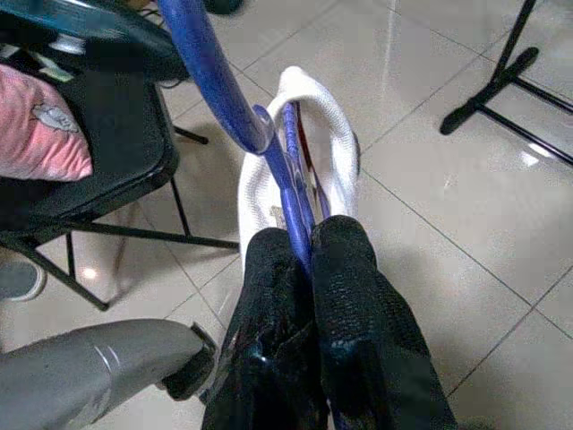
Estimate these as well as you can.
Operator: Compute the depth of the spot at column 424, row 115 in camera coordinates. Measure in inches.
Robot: That's 42.8 in.
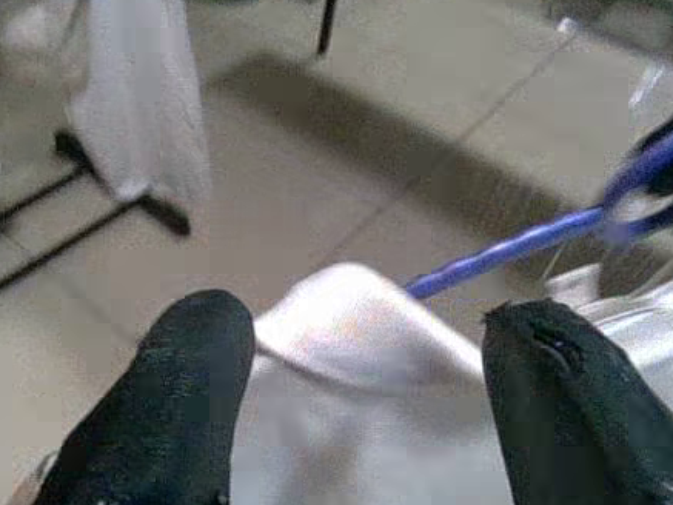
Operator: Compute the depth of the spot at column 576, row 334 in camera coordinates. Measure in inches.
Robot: That's 3.2 in.
